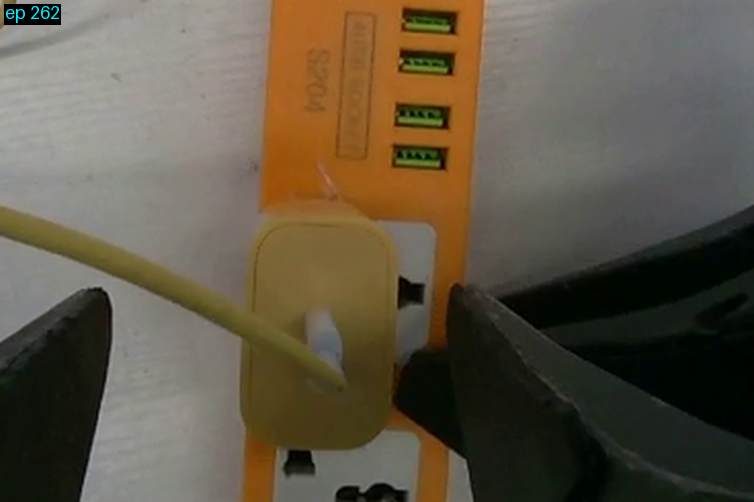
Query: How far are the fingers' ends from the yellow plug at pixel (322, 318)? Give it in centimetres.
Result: About 0.9 centimetres
